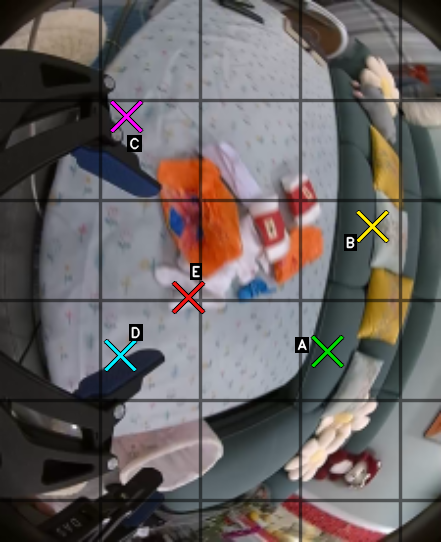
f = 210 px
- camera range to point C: 18.0 cm
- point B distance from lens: 83.2 cm
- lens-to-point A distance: 83.8 cm
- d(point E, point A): 85.9 cm
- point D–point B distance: 112.7 cm
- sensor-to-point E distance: 26.6 cm
